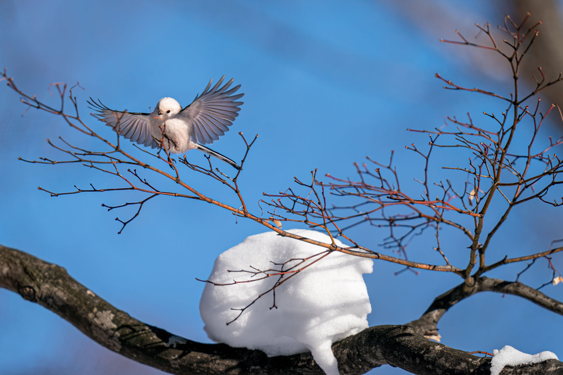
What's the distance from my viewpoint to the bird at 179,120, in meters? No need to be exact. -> It's roughly 0.72 meters from the lens.
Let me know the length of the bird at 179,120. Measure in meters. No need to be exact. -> Looks like 0.16 meters.
